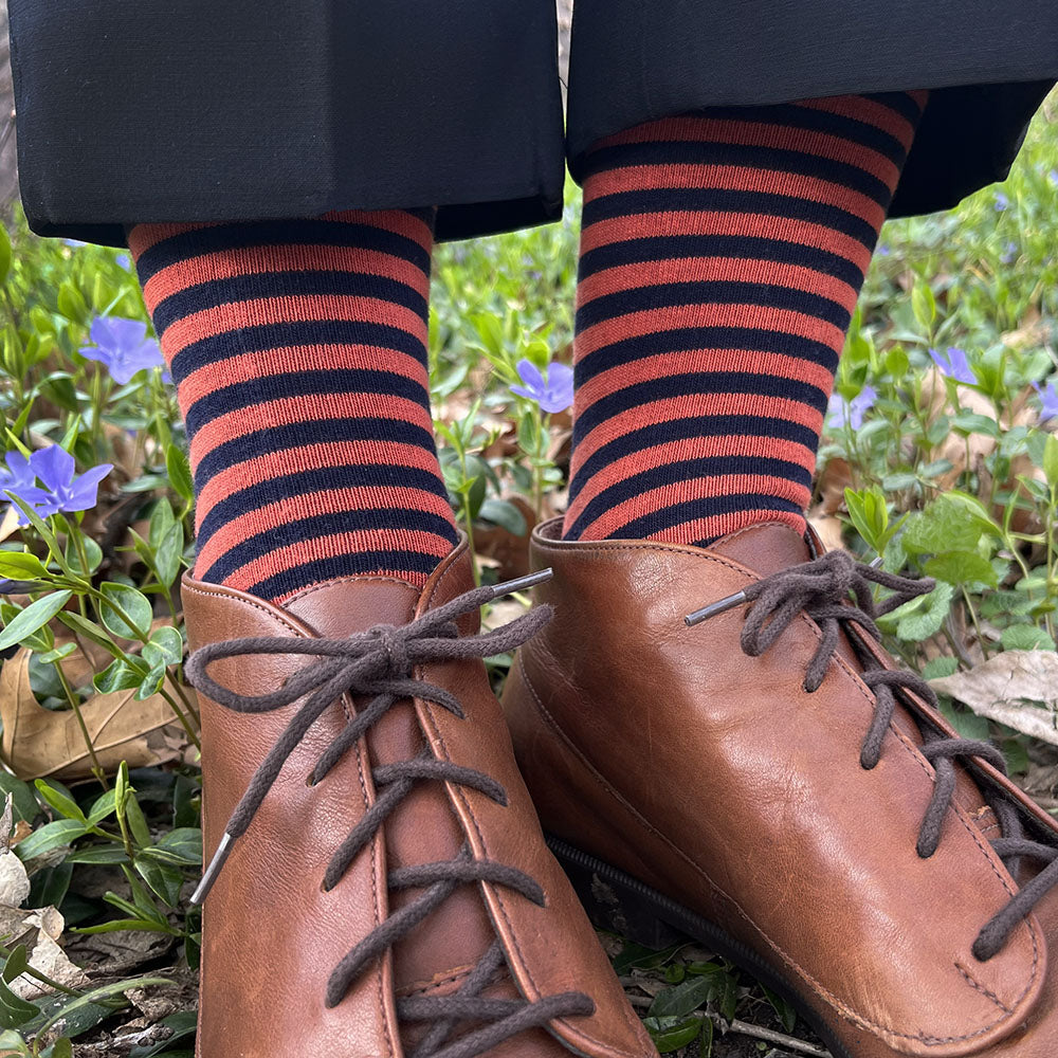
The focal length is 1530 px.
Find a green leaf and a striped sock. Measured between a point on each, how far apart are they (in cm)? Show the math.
Green leaf: pixel (99, 996), depth ≈ 46.0 cm
Striped sock: pixel (719, 308), depth ≈ 51.3 cm
Offset in the image plane ≈ 28.8 cm
Depth offset = 51.3 - 46.0 = 5.3 cm
Straight-line distance = √(offset in the image plane² + depth offset²) = √(28.8² + 5.3²) = 29.3 cm
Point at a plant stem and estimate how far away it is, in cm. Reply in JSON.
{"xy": [81, 726], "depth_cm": 54.2}
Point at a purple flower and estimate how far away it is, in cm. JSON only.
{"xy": [65, 481], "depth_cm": 53.4}
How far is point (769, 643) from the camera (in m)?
0.466
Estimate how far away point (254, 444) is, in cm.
47.9
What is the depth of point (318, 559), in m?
0.472
